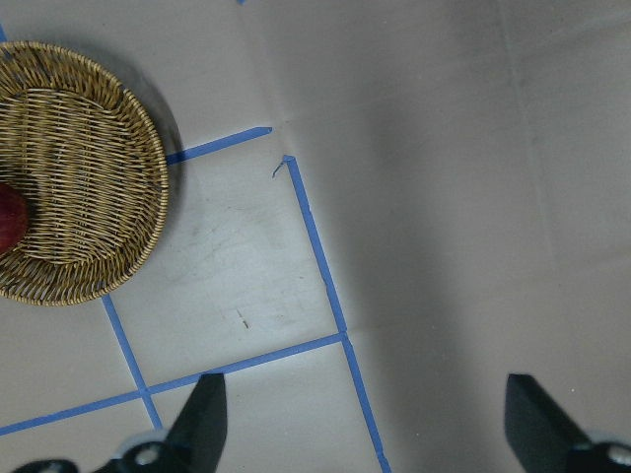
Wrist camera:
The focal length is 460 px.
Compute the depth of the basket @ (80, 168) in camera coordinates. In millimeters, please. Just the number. 459
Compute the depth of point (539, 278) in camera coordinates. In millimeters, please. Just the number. 490
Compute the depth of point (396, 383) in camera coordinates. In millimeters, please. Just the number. 511
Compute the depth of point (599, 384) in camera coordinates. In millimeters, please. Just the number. 513
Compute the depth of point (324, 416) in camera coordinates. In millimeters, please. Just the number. 517
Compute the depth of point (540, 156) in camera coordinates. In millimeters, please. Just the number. 467
